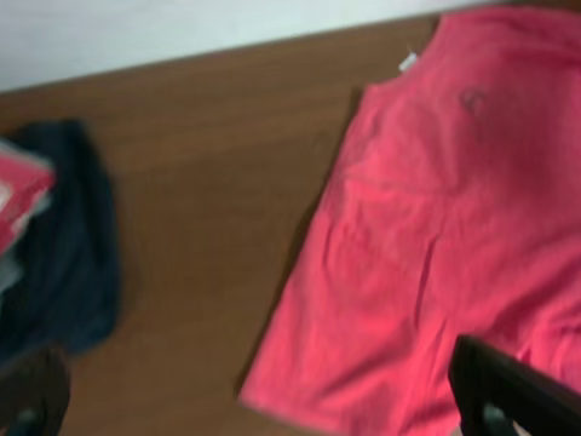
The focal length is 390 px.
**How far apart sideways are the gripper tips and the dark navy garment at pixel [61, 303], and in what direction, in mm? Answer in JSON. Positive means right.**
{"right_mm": -172}

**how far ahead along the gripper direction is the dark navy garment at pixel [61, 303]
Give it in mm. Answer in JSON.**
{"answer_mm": 197}

